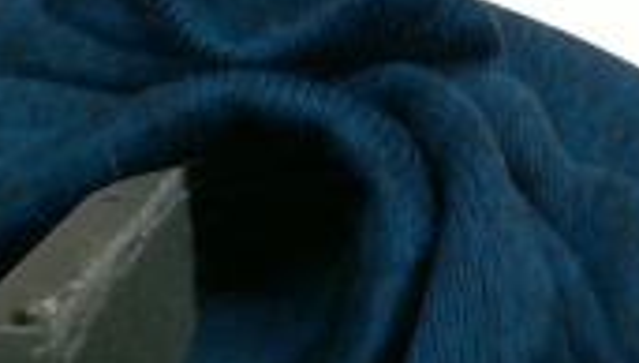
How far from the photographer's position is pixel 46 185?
0.366 feet

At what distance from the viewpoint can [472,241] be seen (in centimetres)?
10.2

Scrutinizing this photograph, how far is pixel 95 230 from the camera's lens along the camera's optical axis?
0.279 feet

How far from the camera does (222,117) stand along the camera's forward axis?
0.115m

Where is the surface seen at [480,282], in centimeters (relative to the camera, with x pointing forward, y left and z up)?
(9.8, -2.0, -1.2)

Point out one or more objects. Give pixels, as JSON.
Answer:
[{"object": "garment", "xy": [356, 188]}]

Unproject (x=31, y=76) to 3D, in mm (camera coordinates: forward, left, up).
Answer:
(154, 52, 19)

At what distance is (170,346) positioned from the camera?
0.093 m

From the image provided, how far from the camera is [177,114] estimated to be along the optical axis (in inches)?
4.53

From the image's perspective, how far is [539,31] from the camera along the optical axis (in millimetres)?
203

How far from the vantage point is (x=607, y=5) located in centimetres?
22.1
